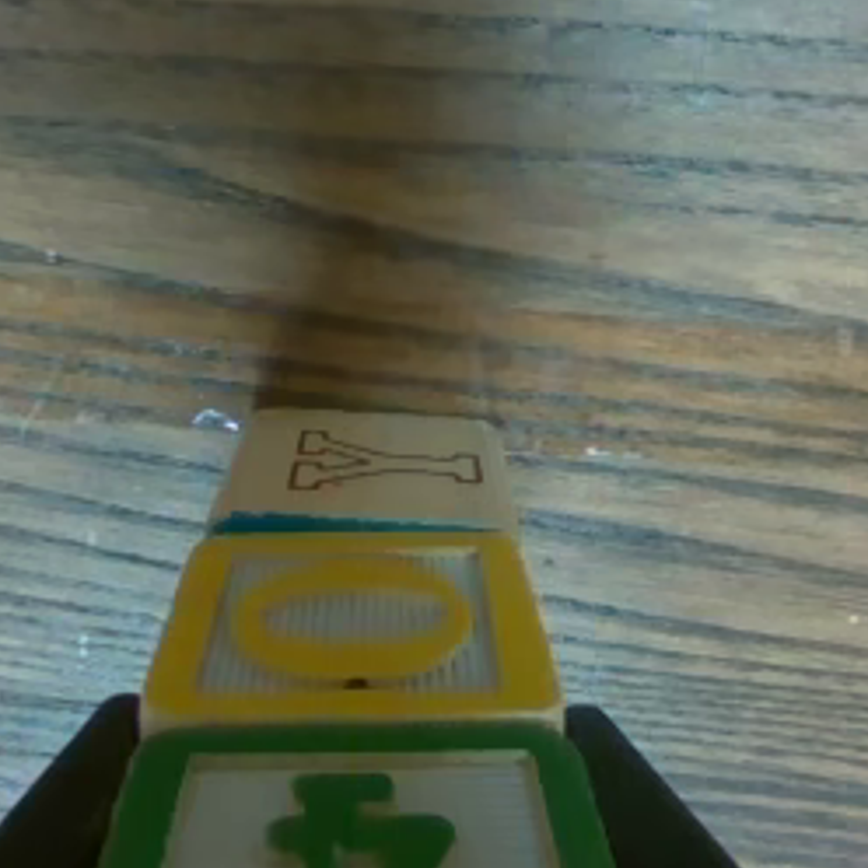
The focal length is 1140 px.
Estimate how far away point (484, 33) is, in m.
0.124
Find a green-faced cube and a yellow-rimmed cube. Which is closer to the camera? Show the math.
Green-faced cube: at (334, 852), depth ≈ 6.5 cm
Yellow-rimmed cube: at (334, 628), depth ≈ 8.7 cm
Comparison: 6.5 < 8.7
Closer: green-faced cube
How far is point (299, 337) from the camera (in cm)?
13.4
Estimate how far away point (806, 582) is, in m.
0.142
